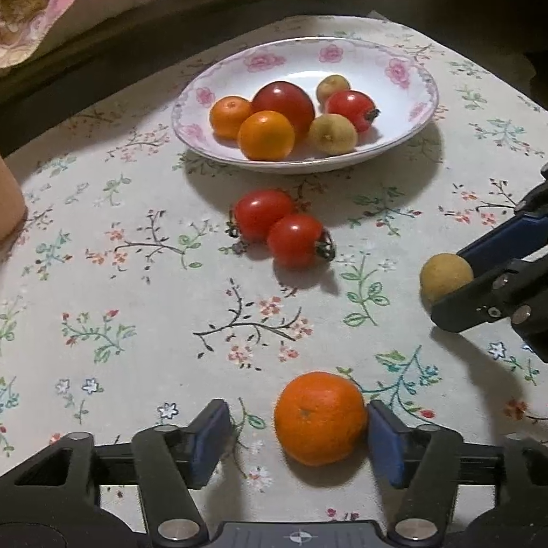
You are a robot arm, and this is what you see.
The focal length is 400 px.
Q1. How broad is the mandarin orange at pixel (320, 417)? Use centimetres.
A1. 3.5 cm

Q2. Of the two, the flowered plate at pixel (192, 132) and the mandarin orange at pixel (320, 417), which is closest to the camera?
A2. the mandarin orange

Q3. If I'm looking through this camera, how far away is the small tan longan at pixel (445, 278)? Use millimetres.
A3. 176 mm

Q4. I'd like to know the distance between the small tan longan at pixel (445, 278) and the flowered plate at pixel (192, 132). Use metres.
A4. 0.188 m

